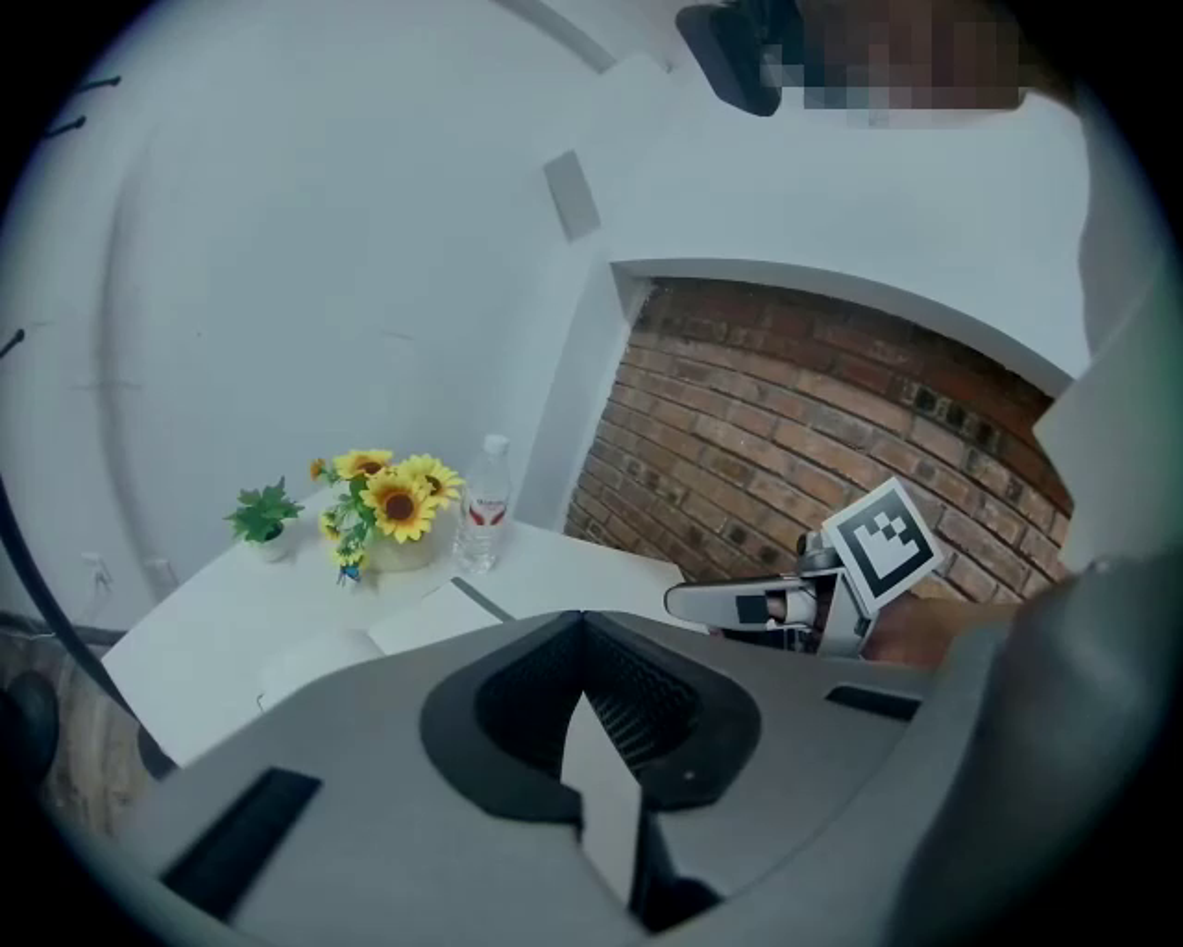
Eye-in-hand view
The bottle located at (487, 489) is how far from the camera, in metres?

0.356 metres.

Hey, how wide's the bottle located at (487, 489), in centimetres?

6.3 centimetres.

